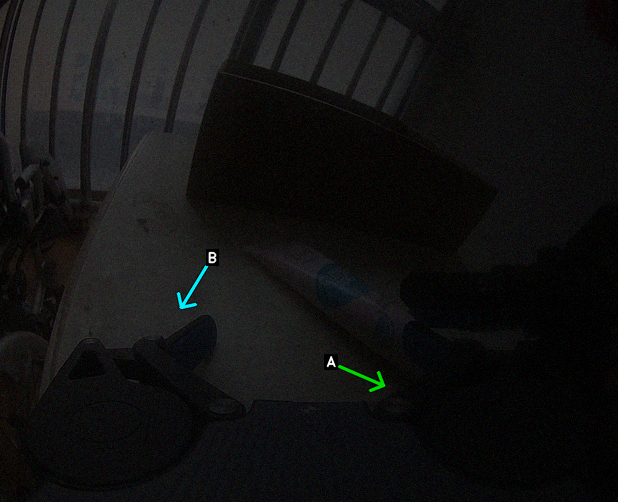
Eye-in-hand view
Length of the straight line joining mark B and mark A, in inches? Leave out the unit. 5.0
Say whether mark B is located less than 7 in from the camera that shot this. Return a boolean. True
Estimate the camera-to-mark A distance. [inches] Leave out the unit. 6.2
